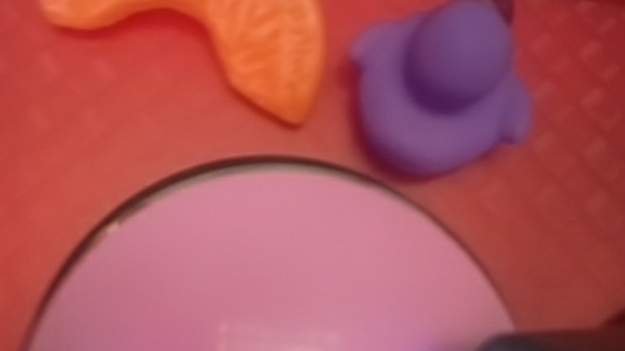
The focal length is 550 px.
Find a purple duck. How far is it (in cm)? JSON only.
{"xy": [440, 88], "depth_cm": 9.3}
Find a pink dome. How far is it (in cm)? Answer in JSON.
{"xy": [276, 320], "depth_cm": 7.5}
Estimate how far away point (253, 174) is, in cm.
7.9
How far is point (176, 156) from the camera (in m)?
0.11
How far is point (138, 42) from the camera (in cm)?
11.3
